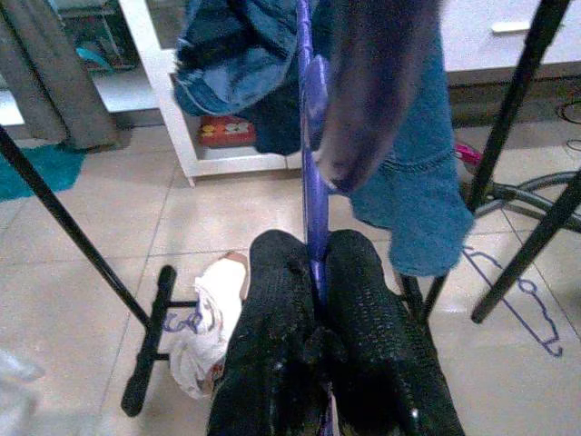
1. Let me know the depth of the surface at (157, 214). Roughly is fine.
Looks like 1174 mm.
2. Distance between the surface at (46, 389) and the surface at (152, 391) please
Roughly is fine.
Roughly 257 mm.
3. For this image, is the camera closer to the surface at (162, 208) or not, when compared with the surface at (411, 337)?
No.
4. How much is the distance from the surface at (408, 54) to the surface at (162, 208)? Roughly is fine.
The distance is about 1211 mm.
5. depth of the surface at (46, 389)
Roughly is fine.
Around 841 mm.
6. Report the depth value at the surface at (408, 54). Roughly is fine.
About 59 mm from the camera.
7. I want the one farther from the camera, the surface at (148, 282) or the surface at (152, 391).
Farther: the surface at (148, 282)
